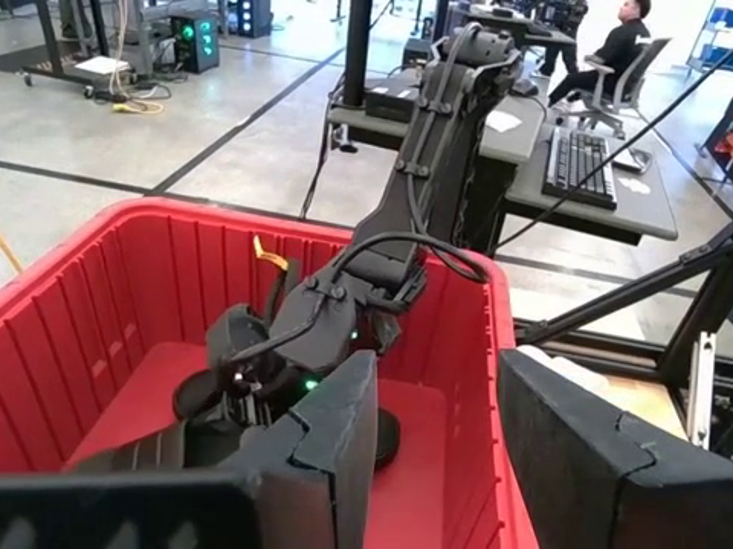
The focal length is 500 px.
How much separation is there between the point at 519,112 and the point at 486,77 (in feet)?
3.00

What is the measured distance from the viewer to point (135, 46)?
13.745 ft

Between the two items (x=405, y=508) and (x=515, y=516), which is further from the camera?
(x=405, y=508)

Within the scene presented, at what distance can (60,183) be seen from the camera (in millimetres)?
2714

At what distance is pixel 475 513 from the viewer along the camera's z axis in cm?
36.7

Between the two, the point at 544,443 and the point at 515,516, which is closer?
the point at 544,443

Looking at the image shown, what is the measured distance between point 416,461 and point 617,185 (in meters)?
0.90

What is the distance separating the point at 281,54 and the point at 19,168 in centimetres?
332.1

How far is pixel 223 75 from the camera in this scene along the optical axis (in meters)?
4.66

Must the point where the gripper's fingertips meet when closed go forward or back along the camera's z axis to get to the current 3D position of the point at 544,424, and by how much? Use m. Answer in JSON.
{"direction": "back", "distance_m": 0.030}

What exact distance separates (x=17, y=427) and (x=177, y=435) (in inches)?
5.27

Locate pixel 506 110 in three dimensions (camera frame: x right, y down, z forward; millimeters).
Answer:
(367, -430, 1279)

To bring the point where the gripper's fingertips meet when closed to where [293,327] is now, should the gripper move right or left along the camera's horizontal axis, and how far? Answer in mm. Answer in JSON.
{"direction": "left", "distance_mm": 69}

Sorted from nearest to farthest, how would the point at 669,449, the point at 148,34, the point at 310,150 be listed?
the point at 669,449
the point at 310,150
the point at 148,34

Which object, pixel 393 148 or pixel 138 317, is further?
pixel 393 148

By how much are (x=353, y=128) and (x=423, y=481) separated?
81.8 centimetres

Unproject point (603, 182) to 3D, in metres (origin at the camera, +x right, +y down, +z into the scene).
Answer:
(0.550, -0.214, 1.115)

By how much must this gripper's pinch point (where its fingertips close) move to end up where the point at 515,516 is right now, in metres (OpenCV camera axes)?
(0.079, 0.133, 0.196)

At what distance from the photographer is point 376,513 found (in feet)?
1.63

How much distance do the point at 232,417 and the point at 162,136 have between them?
11.019 ft

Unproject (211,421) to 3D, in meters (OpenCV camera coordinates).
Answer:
(-0.139, 0.133, 0.452)

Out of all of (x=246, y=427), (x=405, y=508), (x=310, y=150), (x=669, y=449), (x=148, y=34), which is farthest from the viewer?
(x=148, y=34)

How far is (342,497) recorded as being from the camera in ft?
0.22

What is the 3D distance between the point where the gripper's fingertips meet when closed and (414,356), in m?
0.52

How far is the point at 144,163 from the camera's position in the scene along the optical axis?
3005mm

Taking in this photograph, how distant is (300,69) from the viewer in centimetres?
508.2

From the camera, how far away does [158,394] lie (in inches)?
23.54
